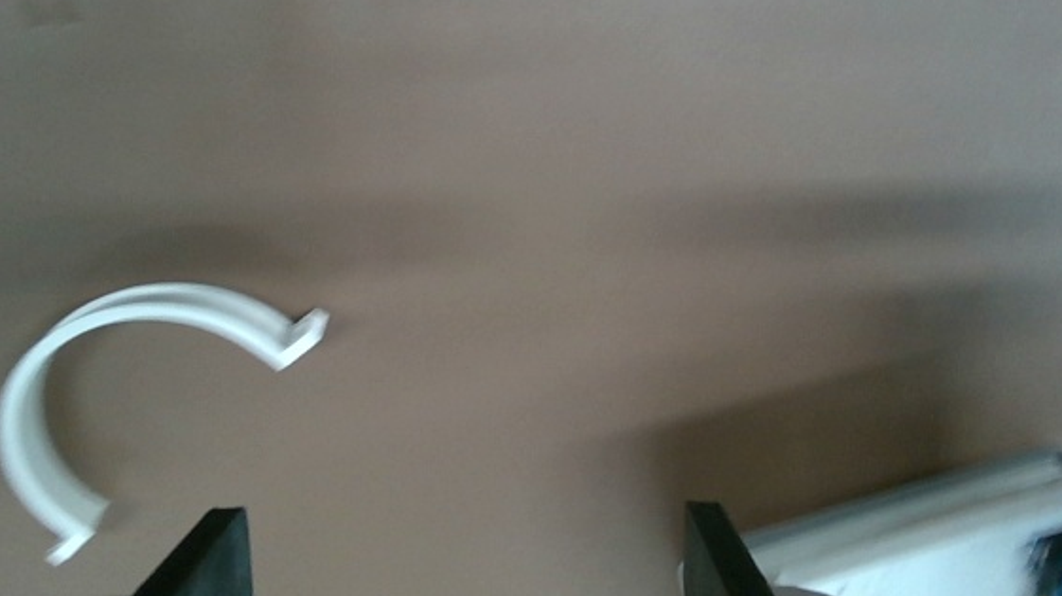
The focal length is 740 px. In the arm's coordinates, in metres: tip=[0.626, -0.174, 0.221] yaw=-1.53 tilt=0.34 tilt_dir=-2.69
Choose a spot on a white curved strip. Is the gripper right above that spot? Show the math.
White curved strip: at (248, 322)
Going straight down, the gripper lands at: (433, 191)
Error right in the image ≈ -0.097 m
Error up in the image ≈ -0.059 m
Image right, in the arm's axes = (cos(yaw), sin(yaw)) = (cos(-1.53), sin(-1.53)) = (0.041, -0.999)
Image up, in the arm's axes = (-sin(yaw), cos(yaw)) = (0.999, 0.041)
Move = error right · image right + error up · image up = -0.097 · (0.041, -0.999) + (-0.059) · (0.999, 0.041) = (-0.063, 0.094) m
Target = tip + move = (0.626, -0.174) + (-0.063, 0.094) = (0.563, -0.080) m
Length of the move = √((-0.063)² + 0.094²) = 0.113 m
Lined up (within 0.02 m)? 0.113 ≥ 0.02, so no
